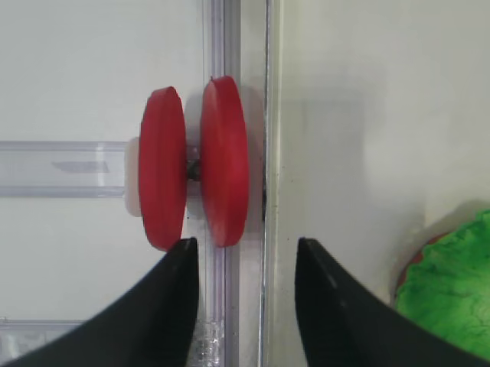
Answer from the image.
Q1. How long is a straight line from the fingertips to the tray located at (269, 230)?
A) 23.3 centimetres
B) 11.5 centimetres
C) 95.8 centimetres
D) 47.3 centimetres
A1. B

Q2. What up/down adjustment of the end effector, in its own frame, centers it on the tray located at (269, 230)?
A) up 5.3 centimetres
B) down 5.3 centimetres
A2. B

